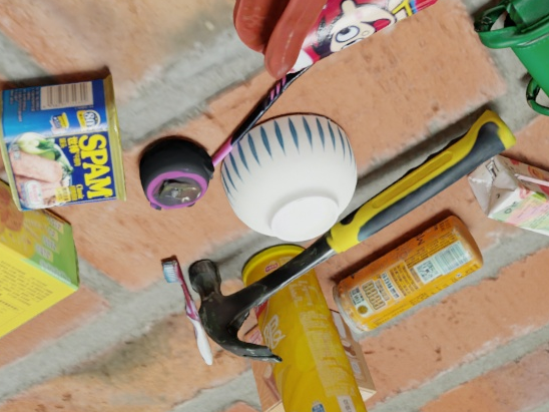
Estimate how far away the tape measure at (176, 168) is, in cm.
74.9
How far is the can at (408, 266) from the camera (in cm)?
91.3
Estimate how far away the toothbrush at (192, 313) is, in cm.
91.2
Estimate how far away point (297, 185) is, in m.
0.742
